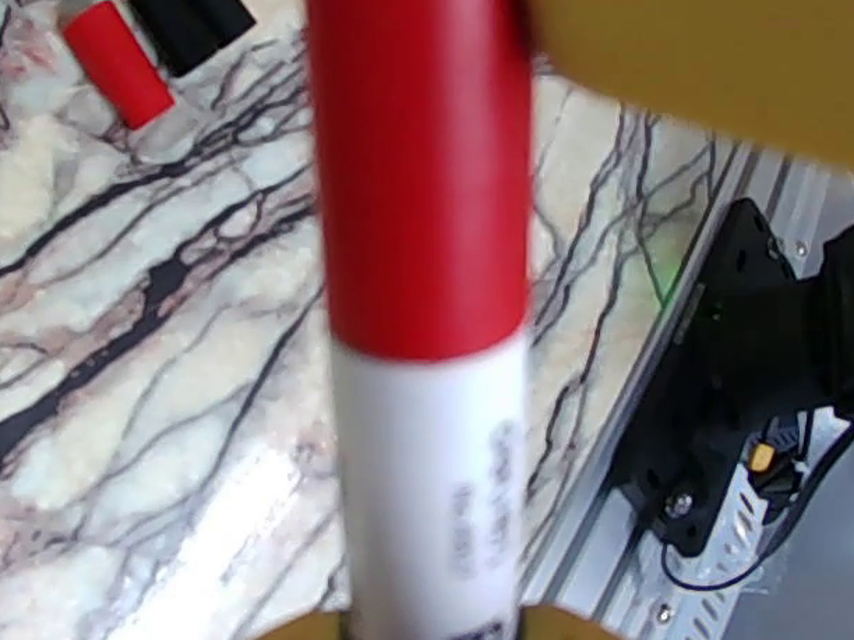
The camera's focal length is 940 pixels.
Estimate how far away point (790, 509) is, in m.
0.432
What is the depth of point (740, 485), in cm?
42.5
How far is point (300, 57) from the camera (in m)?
0.318
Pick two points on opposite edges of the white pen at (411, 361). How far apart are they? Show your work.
Physical size ~ 1.4 cm
Opposite edges: (332, 361), (525, 361)
Apparent size = 525 - 332 = 193 px
